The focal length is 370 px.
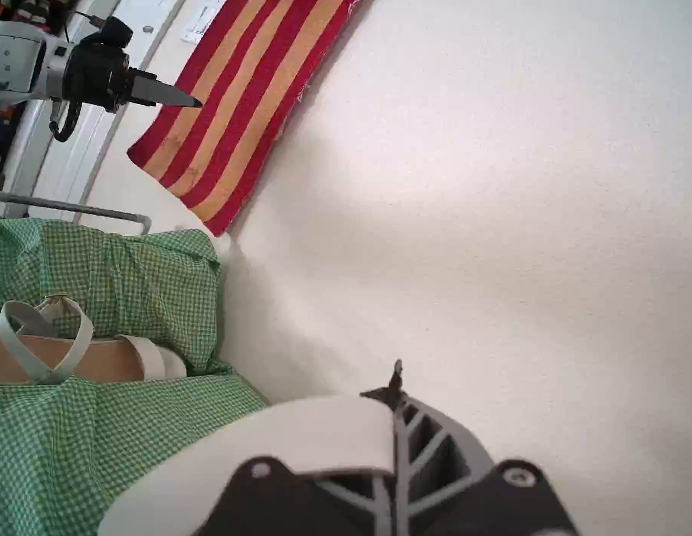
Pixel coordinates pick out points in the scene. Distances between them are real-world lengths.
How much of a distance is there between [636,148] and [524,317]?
21.5 cm

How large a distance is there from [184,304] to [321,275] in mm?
203

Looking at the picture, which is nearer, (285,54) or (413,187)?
(413,187)

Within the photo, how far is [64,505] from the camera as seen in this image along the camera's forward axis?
0.223 m

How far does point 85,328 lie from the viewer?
0.379 m

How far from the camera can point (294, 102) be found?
0.575m

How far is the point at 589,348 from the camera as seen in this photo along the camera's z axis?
1.102 ft

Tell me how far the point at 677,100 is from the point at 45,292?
72.9cm

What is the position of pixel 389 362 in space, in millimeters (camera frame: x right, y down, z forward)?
(52, 116, 450)

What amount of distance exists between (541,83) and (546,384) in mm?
343

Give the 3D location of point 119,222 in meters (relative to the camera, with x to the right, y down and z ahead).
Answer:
(-0.459, -0.096, 0.747)

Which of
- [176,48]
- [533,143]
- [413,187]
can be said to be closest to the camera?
[533,143]

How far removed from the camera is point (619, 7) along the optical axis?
35.5 cm

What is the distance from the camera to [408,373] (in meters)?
0.435

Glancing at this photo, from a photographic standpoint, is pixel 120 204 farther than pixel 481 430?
Yes

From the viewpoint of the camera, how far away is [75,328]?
403 millimetres

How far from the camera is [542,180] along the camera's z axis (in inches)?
15.13

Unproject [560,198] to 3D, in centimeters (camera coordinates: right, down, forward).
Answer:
(22.9, -7.8, 37.2)

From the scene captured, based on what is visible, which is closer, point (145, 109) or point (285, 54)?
point (285, 54)

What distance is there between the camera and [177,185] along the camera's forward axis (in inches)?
27.72

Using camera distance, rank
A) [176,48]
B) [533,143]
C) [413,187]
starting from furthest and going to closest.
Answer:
[176,48] → [413,187] → [533,143]

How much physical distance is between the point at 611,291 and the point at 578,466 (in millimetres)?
185

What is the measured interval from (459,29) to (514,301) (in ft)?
1.195
